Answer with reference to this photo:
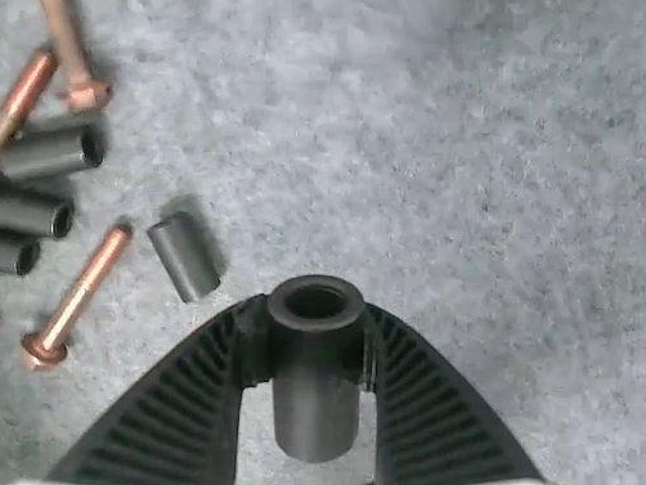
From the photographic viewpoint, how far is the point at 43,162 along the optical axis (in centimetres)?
23.3

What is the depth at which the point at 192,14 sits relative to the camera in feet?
0.74

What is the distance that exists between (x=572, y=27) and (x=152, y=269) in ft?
0.65

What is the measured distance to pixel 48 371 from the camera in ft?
0.92

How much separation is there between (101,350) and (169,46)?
0.14m

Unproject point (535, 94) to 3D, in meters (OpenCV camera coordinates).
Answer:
(0.082, -0.057, 0.220)

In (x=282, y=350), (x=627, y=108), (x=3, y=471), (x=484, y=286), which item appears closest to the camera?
(x=282, y=350)

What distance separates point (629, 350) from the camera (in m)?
0.25

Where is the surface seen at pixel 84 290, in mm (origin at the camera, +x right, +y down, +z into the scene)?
(-102, 20, 255)

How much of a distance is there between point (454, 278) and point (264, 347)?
14.2 cm

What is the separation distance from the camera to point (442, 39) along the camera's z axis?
0.22 m

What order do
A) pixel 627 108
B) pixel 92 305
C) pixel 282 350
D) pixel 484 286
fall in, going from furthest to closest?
pixel 92 305, pixel 484 286, pixel 627 108, pixel 282 350

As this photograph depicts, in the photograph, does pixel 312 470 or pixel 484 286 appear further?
pixel 312 470

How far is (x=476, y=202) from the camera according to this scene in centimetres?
23.5

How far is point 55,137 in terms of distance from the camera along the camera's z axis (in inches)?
9.07

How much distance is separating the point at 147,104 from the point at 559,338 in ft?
0.65

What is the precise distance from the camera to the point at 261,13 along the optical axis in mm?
222

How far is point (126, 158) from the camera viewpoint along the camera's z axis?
0.25 m

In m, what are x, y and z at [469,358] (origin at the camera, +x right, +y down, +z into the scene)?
(0.065, 0.051, 0.256)

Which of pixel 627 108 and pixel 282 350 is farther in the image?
pixel 627 108

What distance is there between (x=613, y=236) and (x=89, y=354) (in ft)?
0.78

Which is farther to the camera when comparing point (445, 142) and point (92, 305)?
point (92, 305)

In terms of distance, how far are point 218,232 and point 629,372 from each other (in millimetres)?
188
